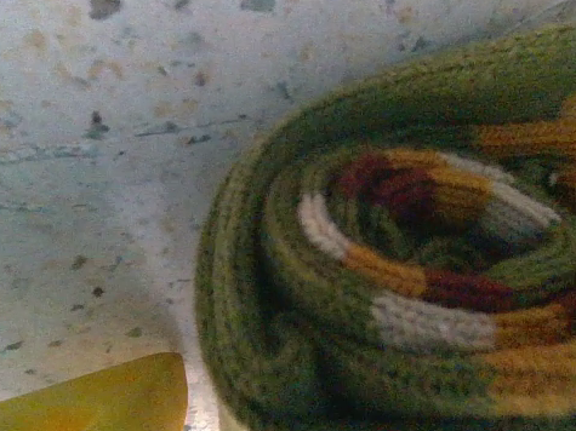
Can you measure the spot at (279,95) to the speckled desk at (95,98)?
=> Approximately 2.5 cm
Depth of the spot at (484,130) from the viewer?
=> Approximately 7.3 cm
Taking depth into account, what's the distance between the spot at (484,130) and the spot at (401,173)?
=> Approximately 1.8 cm
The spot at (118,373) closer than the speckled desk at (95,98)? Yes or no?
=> No
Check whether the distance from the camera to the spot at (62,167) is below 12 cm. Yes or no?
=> Yes
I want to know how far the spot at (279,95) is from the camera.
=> Approximately 6.9 cm
